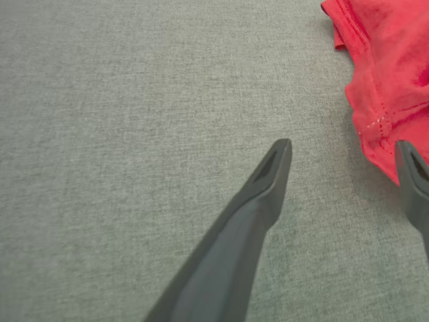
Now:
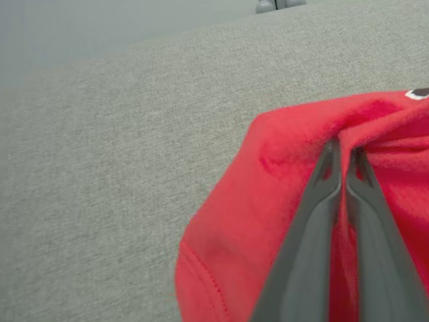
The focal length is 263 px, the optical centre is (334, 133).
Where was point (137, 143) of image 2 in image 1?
out of view
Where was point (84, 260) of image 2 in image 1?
[211, 4]
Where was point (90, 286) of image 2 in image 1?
[216, 14]
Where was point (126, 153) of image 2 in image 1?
out of view
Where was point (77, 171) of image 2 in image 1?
out of view
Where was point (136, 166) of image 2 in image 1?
out of view
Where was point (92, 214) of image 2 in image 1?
out of view
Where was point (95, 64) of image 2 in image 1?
out of view
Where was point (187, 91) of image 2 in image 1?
out of view
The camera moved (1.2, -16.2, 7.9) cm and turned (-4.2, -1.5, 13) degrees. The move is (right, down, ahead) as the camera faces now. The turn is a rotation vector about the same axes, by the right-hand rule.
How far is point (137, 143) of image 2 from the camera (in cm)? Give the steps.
In image 1: out of view, so can't triangulate
Depth ≈ 17.3 cm
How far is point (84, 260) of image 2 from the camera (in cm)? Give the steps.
In image 1: (211, 4)
Lens distortion: too large to triangulate
Depth ≈ 12.9 cm
